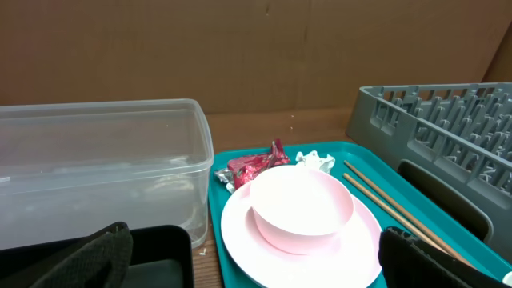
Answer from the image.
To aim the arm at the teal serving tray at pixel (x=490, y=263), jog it 26.3 centimeters to the right and 17.6 centimeters down.
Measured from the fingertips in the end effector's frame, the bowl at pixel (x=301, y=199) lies 5.9 centimeters to the right, 14.3 centimeters down and 20.5 centimeters forward.
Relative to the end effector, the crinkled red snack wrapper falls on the left.
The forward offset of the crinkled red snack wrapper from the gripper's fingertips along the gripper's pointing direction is 26.1 centimeters.
